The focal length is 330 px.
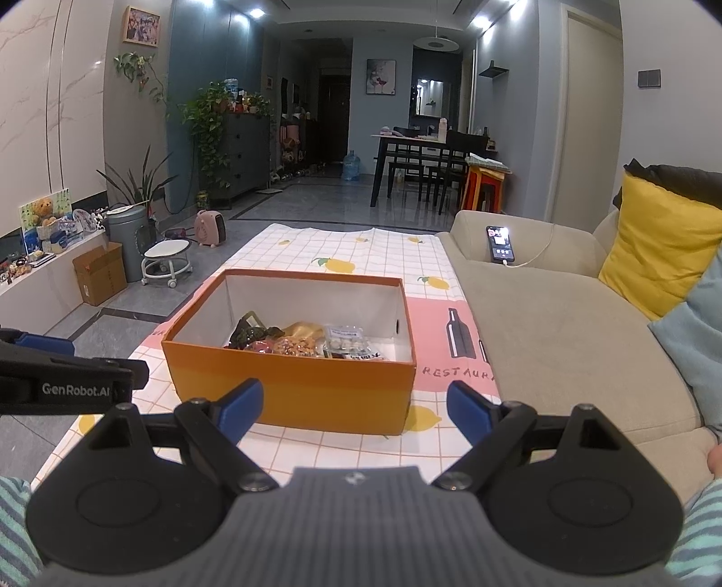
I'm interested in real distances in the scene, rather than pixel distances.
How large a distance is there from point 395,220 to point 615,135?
7.015 ft

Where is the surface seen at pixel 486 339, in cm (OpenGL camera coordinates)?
(24.3, -6.3, -59.9)

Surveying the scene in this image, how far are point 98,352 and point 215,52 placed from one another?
122.20 inches

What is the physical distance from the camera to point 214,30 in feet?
7.632

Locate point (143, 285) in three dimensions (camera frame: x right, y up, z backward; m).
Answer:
(-1.155, 0.109, -1.586)

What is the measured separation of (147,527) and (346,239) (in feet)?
3.392

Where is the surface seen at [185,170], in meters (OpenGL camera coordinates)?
(-1.535, 1.220, -2.617)

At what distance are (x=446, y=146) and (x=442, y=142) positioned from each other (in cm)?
6.9

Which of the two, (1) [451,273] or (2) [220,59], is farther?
(2) [220,59]

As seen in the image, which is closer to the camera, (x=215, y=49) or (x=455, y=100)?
(x=215, y=49)

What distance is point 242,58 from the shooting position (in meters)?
3.001

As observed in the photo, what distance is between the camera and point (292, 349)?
490mm

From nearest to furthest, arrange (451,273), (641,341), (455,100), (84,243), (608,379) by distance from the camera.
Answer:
(608,379) → (641,341) → (451,273) → (84,243) → (455,100)

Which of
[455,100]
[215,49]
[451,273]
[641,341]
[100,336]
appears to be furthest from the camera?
[455,100]

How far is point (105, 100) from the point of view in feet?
4.693

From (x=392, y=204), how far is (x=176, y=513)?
364.3 cm

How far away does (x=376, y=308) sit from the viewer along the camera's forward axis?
546 mm

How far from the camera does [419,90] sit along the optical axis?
435.5cm

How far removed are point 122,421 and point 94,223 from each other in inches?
83.60

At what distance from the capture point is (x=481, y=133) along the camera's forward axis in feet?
10.887

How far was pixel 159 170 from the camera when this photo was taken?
7.340 feet

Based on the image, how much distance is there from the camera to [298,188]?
13.300 ft

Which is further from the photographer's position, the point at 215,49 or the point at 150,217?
the point at 215,49
